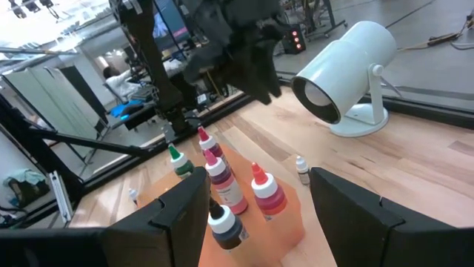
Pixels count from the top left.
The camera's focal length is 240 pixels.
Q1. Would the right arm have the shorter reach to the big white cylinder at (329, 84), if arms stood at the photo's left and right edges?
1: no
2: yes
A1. 2

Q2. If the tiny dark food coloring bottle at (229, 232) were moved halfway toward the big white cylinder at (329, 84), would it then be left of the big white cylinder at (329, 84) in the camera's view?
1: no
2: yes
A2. 2

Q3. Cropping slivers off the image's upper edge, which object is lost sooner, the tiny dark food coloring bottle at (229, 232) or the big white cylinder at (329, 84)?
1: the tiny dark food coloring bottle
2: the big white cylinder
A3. 2

